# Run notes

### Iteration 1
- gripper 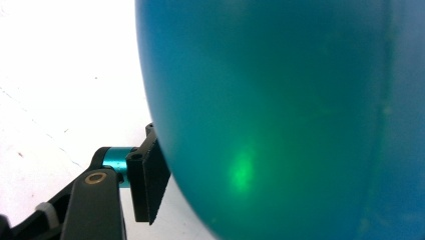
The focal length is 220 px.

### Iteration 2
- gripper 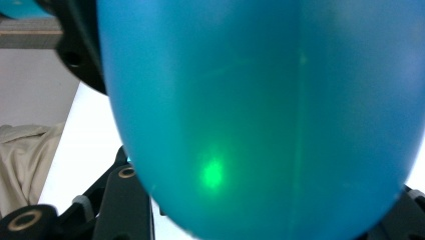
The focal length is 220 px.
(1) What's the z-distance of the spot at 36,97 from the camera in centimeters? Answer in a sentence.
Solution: The camera is separated from the spot at 36,97 by 90.2 centimeters.
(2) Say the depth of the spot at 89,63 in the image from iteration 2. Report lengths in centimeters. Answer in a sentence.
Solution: From the lens, the spot at 89,63 in the image from iteration 2 is about 5.2 centimeters away.
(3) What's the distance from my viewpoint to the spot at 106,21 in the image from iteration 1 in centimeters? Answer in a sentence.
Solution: In camera coordinates, the spot at 106,21 in the image from iteration 1 has a depth of 26.0 centimeters.
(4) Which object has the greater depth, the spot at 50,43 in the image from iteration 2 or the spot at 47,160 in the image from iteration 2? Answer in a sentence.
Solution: Measured from the camera, the farther of the spot at 50,43 in the image from iteration 2 and the spot at 47,160 in the image from iteration 2 is the spot at 50,43 in the image from iteration 2.
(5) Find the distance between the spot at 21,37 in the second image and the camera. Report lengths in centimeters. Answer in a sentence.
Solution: Along the camera's viewing axis, the spot at 21,37 in the second image is 99.0 centimeters out.
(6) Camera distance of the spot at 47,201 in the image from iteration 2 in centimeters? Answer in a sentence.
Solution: Seen from the camera, the spot at 47,201 in the image from iteration 2 lies at a depth of 20.3 centimeters.
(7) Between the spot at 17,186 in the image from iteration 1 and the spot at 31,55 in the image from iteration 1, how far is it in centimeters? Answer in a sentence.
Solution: The actual distance between the spot at 31,55 in the image from iteration 1 and the spot at 17,186 in the image from iteration 1 is close to 14.5 centimeters.
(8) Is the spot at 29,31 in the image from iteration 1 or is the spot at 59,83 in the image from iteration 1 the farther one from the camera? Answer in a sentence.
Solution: Measured from the camera, the farther of the spot at 29,31 in the image from iteration 1 and the spot at 59,83 in the image from iteration 1 is the spot at 29,31 in the image from iteration 1.
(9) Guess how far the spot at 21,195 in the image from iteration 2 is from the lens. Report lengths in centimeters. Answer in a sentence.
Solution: The spot at 21,195 in the image from iteration 2 lies at roughly 32.1 centimeters from the camera.
